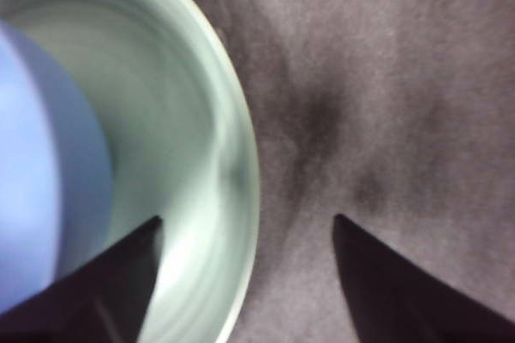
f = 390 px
Could you work out the full three-part move from my fingertips to the plate at column 148, row 62?

left: 4.3 cm, up: 4.1 cm, forward: 6.2 cm

The blue bowl at column 39, row 170: nearer than 15 cm to the end effector's fingertips? True or false?

true

